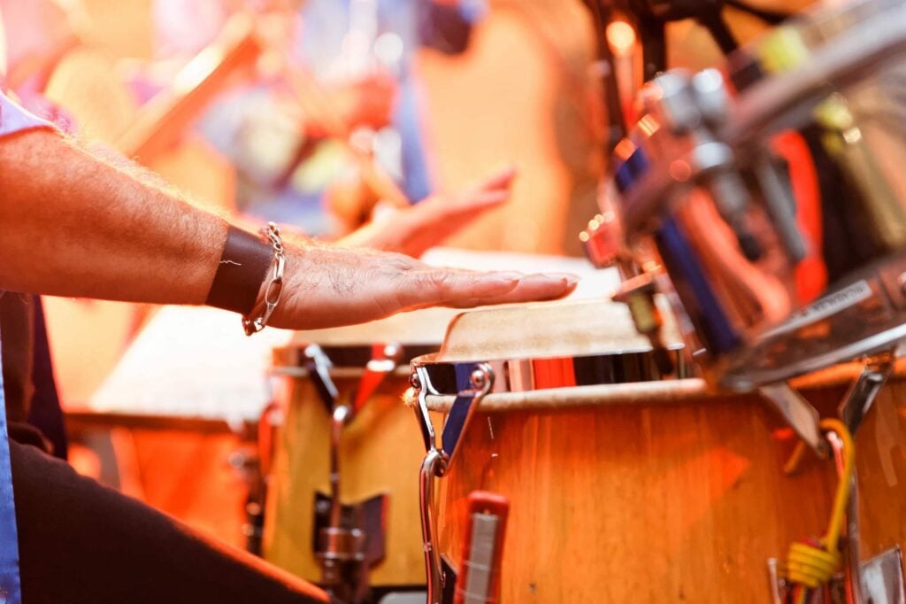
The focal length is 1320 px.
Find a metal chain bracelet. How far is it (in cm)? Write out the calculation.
Position in the image: (271, 284)
Edges: (257, 332), (279, 227)
Size in the image = √((279 − 257)² + (332 − 227)²) = 107 px
True size ≈ 6.9 cm
Depth = focal length × true size / size in the image = 1320 × 6.9 / 107 = 85.1 cm
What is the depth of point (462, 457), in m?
0.797
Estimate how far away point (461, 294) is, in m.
0.854
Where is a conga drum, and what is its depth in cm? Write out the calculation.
Position in the image: (359, 448)
Edges: (321, 581), (364, 326)
Size in the image = √((364 − 321)² + (581 − 326)²) = 259 px
True size ≈ 21.7 cm
Depth = focal length × true size / size in the image = 1320 × 21.7 / 259 = 110.6 cm
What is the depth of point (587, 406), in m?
0.771
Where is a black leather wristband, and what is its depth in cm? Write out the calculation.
Position in the image: (240, 272)
Edges: (227, 309), (253, 235)
Size in the image = √((253 − 227)² + (309 − 235)²) = 78 px
True size ≈ 5.0 cm
Depth = focal length × true size / size in the image = 1320 × 5.0 / 78 = 84.6 cm
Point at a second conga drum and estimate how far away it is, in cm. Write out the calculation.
Position in the image: (610, 467)
Edges: (414, 373), (820, 532)
Size in the image = √((820 − 414)² + (532 − 373)²) = 436 px
True size ≈ 25.5 cm
Depth = focal length × true size / size in the image = 1320 × 25.5 / 436 = 77.2 cm
